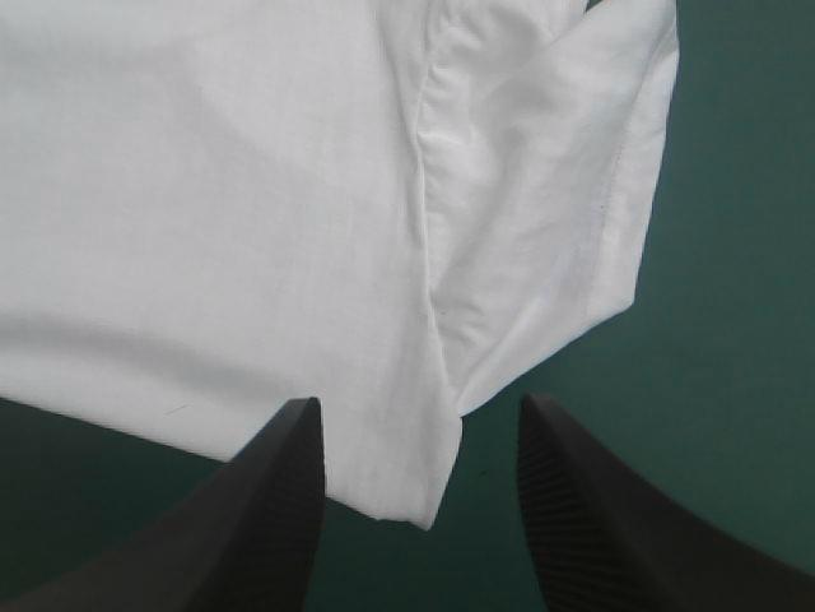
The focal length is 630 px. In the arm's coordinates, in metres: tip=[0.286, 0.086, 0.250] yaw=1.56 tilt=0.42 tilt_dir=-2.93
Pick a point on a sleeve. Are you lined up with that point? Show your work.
Sleeve: at (544, 102)
Where the gripper would land: (442, 364)
Error right in the picture ≈ 0.041 m
Error up in the picture ≈ 0.110 m
Picture right, in the arm's axes = (cos(yaw), sin(yaw)) = (cos(1.56), sin(1.56)) = (0.011, 1.000)
Picture up, in the arm's axes = (-sin(yaw), cos(yaw)) = (-1.000, 0.011)
Move = error right × picture right + error up × picture up = 0.041 × (0.011, 1.000) + 0.110 × (-1.000, 0.011) = (-0.110, 0.042) m
Goal = tip + move = (0.286, 0.086) + (-0.110, 0.042) = (0.176, 0.128) m
Distance to move = √((-0.110)² + 0.042²) = 0.118 m
Lined up (within 0.02 m)? 0.118 ≥ 0.02, so no
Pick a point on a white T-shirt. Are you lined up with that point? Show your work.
White T-shirt: at (363, 204)
Where the gripper would land: (442, 364)
Error right in the picture ≈ -0.039 m
Error up in the picture ≈ 0.073 m
Picture right, in the arm's axes = (cos(yaw), sin(yaw)) = (cos(1.56), sin(1.56)) = (0.011, 1.000)
Picture up, in the arm's axes = (-sin(yaw), cos(yaw)) = (-1.000, 0.011)
Move = error right × picture right + error up × picture up = -0.039 × (0.011, 1.000) + 0.073 × (-1.000, 0.011) = (-0.073, -0.038) m
Goal = tip + move = (0.286, 0.086) + (-0.073, -0.038) = (0.213, 0.048) m
Distance to move = √((-0.073)² + (-0.038)²) = 0.082 m
Lined up (within 0.02 m)? 0.082 ≥ 0.02, so no
